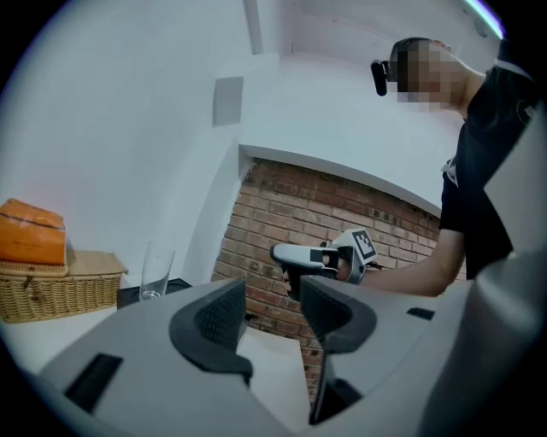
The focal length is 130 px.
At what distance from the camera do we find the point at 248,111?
1.590 ft

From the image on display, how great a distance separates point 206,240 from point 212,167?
29.0cm

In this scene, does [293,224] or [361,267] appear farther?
[293,224]

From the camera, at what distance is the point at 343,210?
578mm

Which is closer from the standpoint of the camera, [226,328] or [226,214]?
[226,328]

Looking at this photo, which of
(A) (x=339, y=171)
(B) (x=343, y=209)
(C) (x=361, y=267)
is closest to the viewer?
(C) (x=361, y=267)

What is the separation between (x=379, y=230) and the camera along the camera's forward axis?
544 millimetres

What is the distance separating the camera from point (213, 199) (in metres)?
0.475

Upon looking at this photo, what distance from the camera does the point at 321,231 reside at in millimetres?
564

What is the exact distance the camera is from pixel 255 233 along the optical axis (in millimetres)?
581

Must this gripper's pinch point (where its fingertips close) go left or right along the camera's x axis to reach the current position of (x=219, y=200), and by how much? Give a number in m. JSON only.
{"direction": "left", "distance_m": 0.233}

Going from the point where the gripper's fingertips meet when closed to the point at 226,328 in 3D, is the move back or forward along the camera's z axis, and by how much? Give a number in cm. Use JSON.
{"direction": "back", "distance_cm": 4.5}

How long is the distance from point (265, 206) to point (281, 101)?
521 millimetres

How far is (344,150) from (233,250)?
0.666 m

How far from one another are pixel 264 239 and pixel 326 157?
0.441 metres

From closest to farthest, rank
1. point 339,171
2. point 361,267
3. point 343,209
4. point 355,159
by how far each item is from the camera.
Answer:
point 361,267 → point 355,159 → point 339,171 → point 343,209

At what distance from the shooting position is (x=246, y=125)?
0.517 meters

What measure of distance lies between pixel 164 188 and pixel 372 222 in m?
0.913

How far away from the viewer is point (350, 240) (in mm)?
188

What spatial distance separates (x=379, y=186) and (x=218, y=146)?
0.751 metres

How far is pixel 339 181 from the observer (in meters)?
0.608

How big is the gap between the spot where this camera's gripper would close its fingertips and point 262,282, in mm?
486

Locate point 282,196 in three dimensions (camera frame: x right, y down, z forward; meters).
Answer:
(0.044, -0.103, 0.610)

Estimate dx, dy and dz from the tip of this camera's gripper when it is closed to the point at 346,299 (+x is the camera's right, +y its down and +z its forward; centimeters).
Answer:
(2.8, -1.3, -5.7)

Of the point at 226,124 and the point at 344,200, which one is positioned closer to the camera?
the point at 226,124

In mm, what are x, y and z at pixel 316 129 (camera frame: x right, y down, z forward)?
(195, -400, 496)

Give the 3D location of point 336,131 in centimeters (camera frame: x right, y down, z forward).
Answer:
(28.8, -39.9, 48.9)
